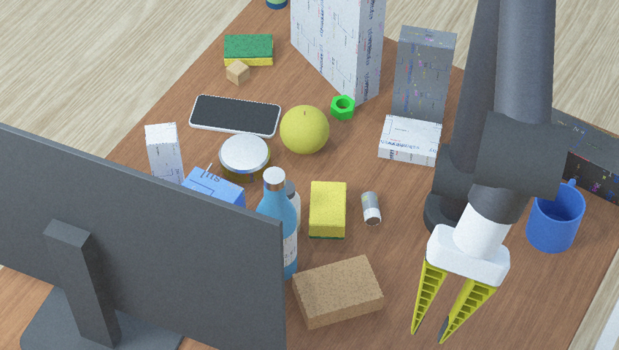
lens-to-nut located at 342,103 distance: 5.7 feet
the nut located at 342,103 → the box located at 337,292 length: 1.3 feet
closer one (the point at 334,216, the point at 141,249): the point at 141,249
